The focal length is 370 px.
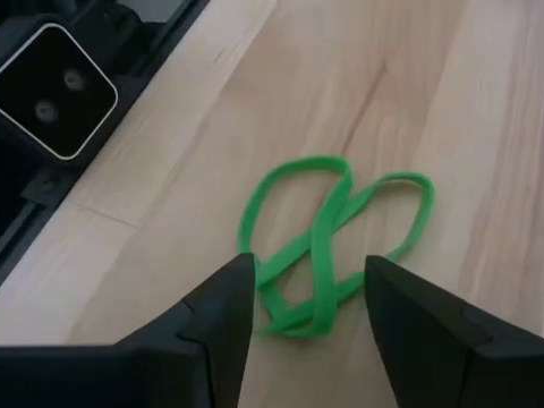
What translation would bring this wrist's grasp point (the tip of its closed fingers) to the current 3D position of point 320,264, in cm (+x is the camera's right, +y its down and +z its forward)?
(0.3, 0.1, 1.0)

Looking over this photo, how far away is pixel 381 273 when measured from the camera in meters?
0.093

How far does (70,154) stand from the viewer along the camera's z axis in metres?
0.159

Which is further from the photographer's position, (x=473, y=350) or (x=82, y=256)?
(x=82, y=256)

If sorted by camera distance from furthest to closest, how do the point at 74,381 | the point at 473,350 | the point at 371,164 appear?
the point at 371,164
the point at 473,350
the point at 74,381

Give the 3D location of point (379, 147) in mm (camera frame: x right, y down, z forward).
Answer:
(41, -21, 139)

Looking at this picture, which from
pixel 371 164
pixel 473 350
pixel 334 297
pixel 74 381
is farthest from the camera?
pixel 371 164

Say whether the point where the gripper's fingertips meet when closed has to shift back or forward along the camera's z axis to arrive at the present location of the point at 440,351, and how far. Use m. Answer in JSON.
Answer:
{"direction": "back", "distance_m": 0.042}

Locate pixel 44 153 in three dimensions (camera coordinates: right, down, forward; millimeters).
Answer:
(-93, -21, 151)

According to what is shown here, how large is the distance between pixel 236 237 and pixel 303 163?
3.8 centimetres

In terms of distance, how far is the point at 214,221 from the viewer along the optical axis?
14.1 centimetres

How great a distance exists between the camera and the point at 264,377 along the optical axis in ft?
0.360

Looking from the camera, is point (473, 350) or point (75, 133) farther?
point (75, 133)

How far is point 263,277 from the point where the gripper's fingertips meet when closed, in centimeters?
2.1

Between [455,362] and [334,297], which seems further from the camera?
[334,297]

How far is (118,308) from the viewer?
0.133 m

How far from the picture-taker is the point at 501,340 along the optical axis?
0.060 metres

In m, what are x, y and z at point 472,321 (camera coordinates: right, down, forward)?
(0.037, 0.022, 0.067)

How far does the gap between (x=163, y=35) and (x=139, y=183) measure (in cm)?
9.9

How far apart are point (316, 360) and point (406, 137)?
0.086 metres

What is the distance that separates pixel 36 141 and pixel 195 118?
6.4 cm

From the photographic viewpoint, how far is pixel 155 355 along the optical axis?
1.58 inches

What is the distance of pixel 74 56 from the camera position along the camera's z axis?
0.498 ft

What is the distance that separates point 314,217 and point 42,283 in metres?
0.110

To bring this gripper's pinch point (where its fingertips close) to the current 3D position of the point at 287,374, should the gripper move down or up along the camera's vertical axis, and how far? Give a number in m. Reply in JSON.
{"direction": "down", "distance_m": 0.032}

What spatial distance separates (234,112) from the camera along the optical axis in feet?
0.546

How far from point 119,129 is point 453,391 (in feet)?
0.562
